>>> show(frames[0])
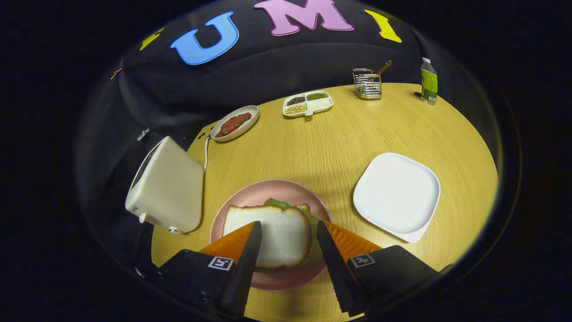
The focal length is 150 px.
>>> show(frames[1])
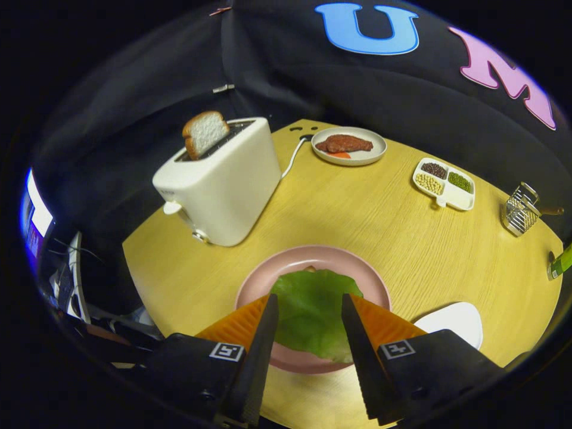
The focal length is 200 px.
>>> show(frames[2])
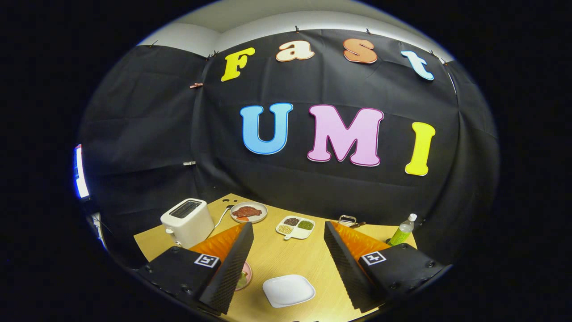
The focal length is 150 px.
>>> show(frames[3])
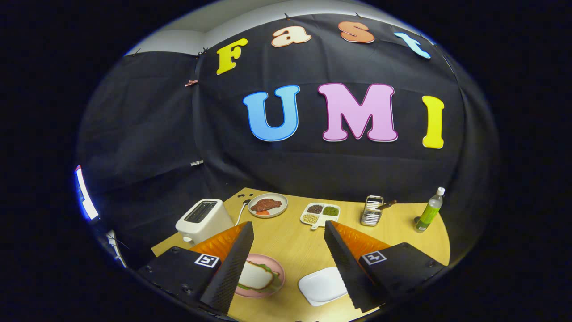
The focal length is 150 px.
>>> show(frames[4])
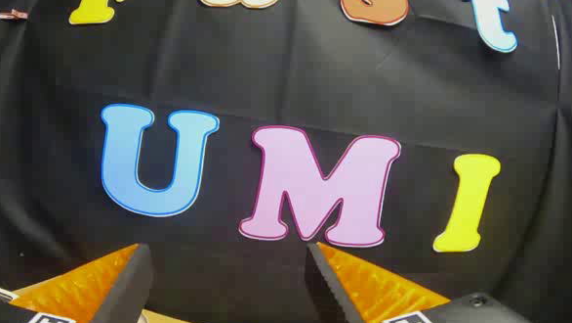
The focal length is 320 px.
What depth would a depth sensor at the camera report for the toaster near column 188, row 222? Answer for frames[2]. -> ~375 millimetres
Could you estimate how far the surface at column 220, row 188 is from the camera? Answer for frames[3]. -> ~1046 millimetres
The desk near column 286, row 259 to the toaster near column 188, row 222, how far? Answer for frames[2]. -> ~375 millimetres
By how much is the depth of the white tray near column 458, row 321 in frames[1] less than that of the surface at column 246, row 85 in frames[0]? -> 356 millimetres
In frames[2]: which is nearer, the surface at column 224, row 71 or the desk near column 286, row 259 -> the desk near column 286, row 259
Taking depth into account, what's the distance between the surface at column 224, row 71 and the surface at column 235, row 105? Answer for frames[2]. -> ~396 millimetres
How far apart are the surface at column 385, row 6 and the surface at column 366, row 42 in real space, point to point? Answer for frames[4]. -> ~156 millimetres
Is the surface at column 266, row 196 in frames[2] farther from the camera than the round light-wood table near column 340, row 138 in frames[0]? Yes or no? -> yes
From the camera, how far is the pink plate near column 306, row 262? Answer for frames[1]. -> ~276 millimetres
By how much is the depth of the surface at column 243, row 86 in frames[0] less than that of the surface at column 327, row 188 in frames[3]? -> 215 millimetres
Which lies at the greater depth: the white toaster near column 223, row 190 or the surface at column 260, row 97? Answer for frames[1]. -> the surface at column 260, row 97
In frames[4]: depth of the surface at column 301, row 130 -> ~722 millimetres
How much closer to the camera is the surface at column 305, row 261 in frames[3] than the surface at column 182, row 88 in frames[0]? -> 94 millimetres
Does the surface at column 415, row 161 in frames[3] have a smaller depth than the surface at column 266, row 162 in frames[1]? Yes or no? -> no
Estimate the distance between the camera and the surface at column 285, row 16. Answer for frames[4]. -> ~726 millimetres
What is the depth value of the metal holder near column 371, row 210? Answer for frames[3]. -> ~461 millimetres
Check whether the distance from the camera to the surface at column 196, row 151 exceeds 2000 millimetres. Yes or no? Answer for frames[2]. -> no
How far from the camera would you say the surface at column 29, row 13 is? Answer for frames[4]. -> ~754 millimetres
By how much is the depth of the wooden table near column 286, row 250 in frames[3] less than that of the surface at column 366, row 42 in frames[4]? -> 301 millimetres
